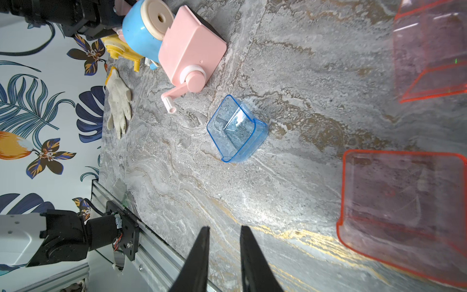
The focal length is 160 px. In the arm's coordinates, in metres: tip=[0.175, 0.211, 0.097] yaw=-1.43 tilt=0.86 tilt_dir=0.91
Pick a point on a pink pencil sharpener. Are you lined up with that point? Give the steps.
Pink pencil sharpener: pixel (192, 52)
Going straight down, the gripper lands at: (283, 206)
Offset right in the image ≈ -0.085 m
Offset up in the image ≈ 0.163 m
Image right, in the arm's axes = (cos(yaw), sin(yaw)) = (cos(-1.43), sin(-1.43)) = (0.140, -0.990)
Image up, in the arm's axes = (-sin(yaw), cos(yaw)) = (0.990, 0.140)
Move = offset right × image right + offset up × image up = -0.085 × (0.140, -0.990) + 0.163 × (0.990, 0.140) = (0.149, 0.107) m
Target = tip + move = (0.175, 0.211) + (0.149, 0.107) = (0.324, 0.318) m
Distance to move = √(0.149² + 0.107²) = 0.183 m
Lined up (within 0.02 m)? 0.183 ≥ 0.02, so no
